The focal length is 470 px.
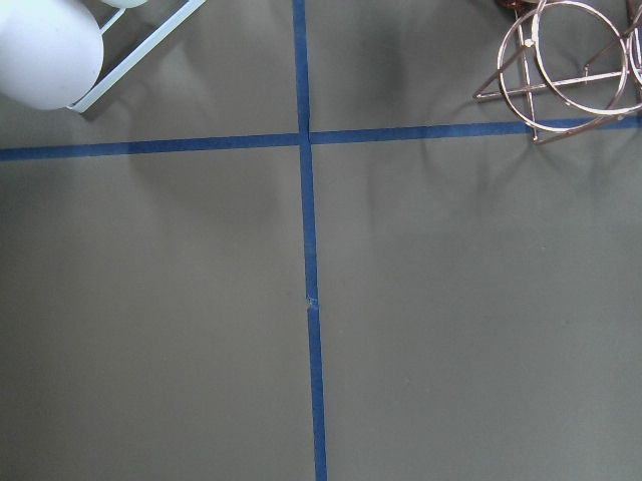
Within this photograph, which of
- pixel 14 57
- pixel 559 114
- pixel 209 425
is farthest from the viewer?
pixel 209 425

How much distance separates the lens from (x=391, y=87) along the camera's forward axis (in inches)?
14.66

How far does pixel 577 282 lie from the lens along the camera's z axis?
37.8cm

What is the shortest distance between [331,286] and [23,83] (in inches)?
9.81

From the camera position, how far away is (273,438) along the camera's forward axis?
0.394 meters

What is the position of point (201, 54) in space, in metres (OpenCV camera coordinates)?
(-0.097, -0.152, 0.375)

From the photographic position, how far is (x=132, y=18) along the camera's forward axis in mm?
374

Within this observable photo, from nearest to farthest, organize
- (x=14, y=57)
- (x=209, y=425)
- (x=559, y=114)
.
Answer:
(x=14, y=57)
(x=559, y=114)
(x=209, y=425)

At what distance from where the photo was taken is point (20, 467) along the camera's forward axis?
1.320ft

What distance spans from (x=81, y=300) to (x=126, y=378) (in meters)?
0.076

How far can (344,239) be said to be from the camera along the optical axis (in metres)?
0.382

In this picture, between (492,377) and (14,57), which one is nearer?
(14,57)

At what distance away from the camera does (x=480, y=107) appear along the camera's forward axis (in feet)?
1.219

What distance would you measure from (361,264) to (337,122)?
116mm

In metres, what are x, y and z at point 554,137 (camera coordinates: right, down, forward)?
(0.183, -0.083, 0.367)

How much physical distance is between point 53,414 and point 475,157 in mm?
415

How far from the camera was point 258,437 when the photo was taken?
0.394 metres

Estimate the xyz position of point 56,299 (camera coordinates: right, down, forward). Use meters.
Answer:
(-0.223, 0.047, 0.392)

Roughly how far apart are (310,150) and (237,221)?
83 mm

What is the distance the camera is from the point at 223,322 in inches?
15.31

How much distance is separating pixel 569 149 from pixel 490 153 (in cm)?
6.3

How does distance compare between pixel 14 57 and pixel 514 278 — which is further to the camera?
pixel 514 278
